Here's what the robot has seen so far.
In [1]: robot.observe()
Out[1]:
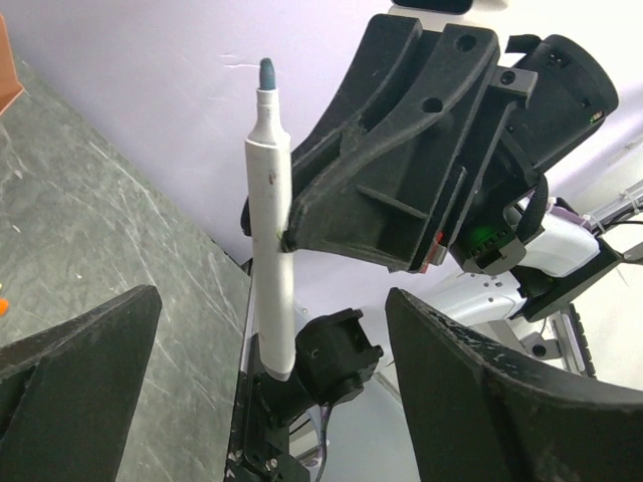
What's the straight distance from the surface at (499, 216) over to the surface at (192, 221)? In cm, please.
Straight line: 47.6 centimetres.
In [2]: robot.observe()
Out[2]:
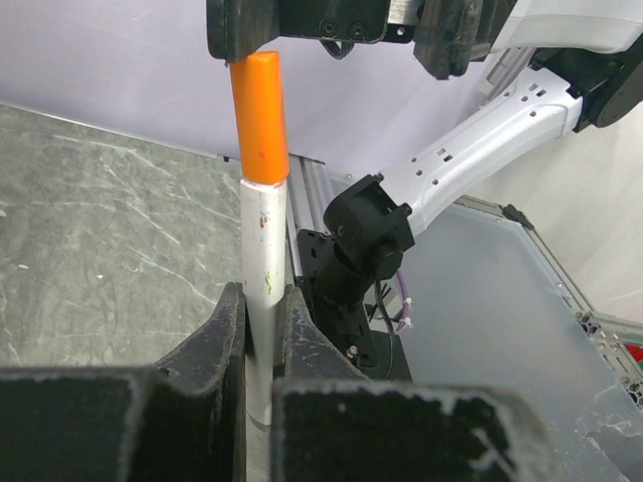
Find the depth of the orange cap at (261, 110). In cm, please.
Its depth is about 10.0 centimetres.
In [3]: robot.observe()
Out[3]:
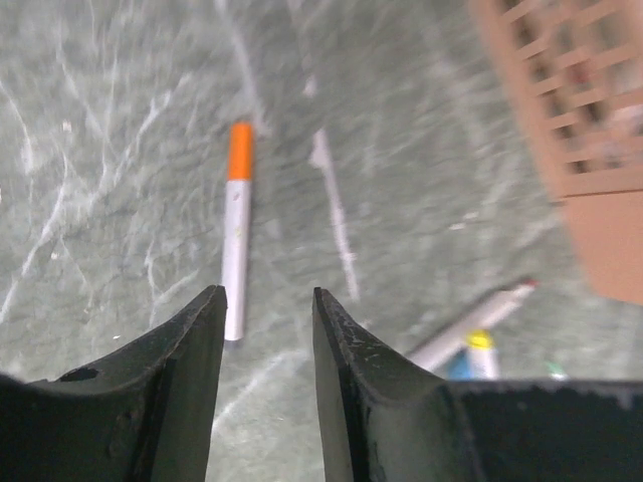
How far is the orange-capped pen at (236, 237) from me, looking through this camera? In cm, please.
That's 23.2 centimetres.
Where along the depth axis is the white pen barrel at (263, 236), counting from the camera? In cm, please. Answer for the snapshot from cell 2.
Maybe 11.5 centimetres.
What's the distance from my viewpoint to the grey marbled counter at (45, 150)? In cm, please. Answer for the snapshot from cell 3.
21.9 centimetres from the camera.
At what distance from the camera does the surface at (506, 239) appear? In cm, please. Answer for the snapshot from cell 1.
Looks like 30.0 centimetres.
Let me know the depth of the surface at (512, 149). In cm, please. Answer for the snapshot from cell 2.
About 42.1 centimetres from the camera.
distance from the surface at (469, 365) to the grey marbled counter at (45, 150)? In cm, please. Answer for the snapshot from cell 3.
About 26.3 centimetres apart.
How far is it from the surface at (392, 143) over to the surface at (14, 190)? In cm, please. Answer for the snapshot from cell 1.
39.2 centimetres
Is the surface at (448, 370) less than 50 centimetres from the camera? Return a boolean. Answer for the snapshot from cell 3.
true
